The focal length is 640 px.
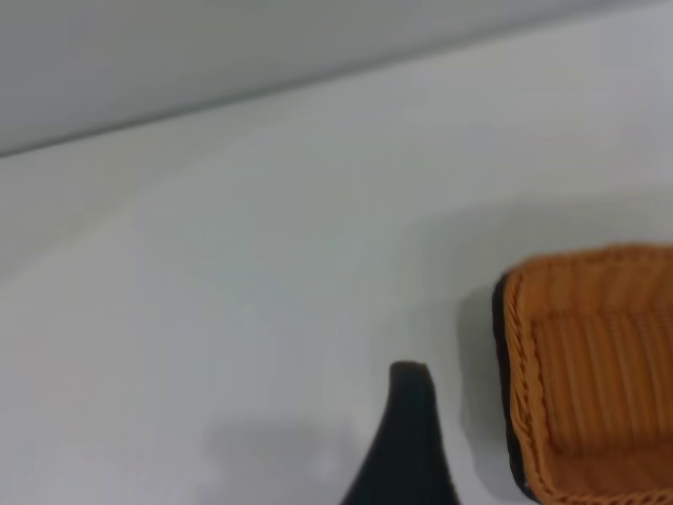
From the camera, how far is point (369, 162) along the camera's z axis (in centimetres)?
70.1

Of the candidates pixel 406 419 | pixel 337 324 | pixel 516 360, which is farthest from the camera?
pixel 337 324

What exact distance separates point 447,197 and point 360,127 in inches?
4.87

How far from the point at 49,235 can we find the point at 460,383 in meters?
0.447

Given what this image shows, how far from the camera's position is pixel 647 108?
28.51 inches

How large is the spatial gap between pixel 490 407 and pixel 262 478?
23.0 cm

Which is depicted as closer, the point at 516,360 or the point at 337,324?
the point at 516,360

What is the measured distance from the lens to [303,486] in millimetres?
613

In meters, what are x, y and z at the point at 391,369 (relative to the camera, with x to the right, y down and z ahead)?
(0.046, 0.106, 0.622)

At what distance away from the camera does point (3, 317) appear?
65.0cm

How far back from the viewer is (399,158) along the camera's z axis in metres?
0.703

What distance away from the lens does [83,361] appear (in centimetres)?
64.0

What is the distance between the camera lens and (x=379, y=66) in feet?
2.415

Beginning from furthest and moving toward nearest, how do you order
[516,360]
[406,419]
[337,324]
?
[337,324] > [516,360] > [406,419]

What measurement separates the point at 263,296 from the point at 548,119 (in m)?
0.369

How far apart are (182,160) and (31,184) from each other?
160 mm

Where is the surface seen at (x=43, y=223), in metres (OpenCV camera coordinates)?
(-0.313, -0.038, 0.678)

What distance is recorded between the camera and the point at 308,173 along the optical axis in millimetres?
696

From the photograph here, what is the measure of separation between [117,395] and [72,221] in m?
0.189

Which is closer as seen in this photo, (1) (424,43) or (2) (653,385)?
(2) (653,385)

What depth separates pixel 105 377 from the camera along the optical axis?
25.05 inches

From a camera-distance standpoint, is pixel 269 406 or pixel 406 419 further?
pixel 269 406

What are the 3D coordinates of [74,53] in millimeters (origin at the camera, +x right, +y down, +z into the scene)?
(-256, -197, 618)
